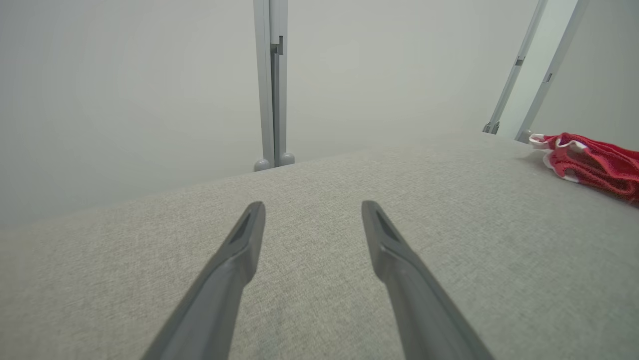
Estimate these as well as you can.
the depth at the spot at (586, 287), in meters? That's 0.164m.
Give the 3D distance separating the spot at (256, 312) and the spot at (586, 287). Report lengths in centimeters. Roughly 22.9cm in a straight line.
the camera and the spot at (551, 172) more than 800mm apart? no
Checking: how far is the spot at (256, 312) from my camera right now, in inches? I'd say 5.5in.
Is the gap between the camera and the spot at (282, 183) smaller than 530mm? yes
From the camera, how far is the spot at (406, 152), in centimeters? Approximately 38.1cm.
